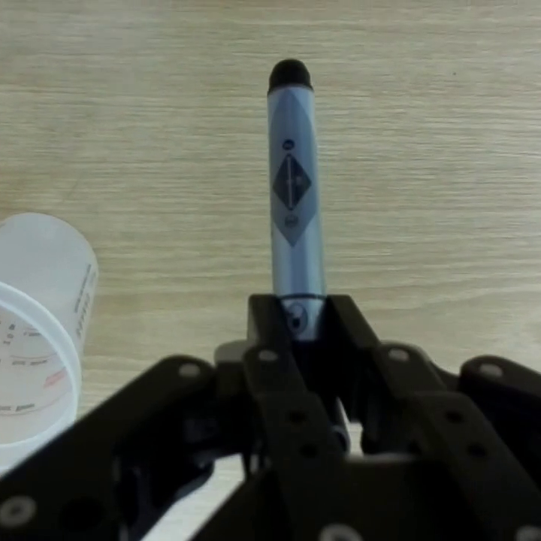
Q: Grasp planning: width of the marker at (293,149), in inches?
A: 0.6 inches
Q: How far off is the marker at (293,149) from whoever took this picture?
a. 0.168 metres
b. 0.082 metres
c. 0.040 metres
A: a. 0.168 metres
